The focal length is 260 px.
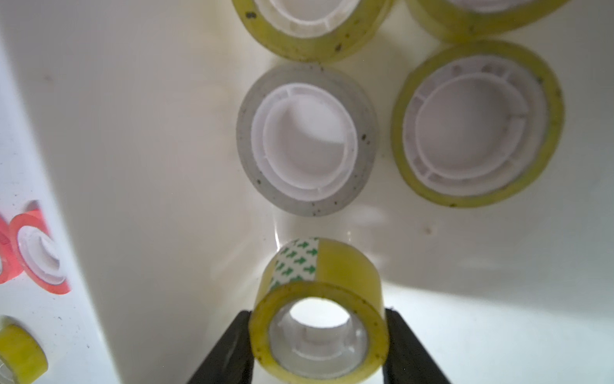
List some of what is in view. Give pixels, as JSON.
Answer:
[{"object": "yellowish transparent tape roll", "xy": [319, 315]}]

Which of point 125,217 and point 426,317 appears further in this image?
point 426,317

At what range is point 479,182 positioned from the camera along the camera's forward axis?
2.96 inches

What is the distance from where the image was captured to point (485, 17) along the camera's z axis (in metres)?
0.06

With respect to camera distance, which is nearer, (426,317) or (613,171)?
(613,171)

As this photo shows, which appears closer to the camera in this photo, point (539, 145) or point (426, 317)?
point (539, 145)

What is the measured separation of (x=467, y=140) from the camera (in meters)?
0.08

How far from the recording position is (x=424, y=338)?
0.12 m

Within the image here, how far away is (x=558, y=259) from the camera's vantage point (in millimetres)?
89

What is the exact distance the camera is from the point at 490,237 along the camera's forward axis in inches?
3.67

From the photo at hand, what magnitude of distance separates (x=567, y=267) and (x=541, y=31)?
0.07 meters

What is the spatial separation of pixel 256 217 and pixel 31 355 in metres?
0.25

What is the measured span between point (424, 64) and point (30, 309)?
308 mm

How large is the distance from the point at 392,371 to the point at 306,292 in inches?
1.51

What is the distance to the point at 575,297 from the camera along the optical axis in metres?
0.09

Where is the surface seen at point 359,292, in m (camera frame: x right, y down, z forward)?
(0.015, 0.025, 0.073)

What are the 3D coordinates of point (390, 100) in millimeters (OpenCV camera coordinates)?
(29, -29, 87)

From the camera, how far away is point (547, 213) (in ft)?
0.28
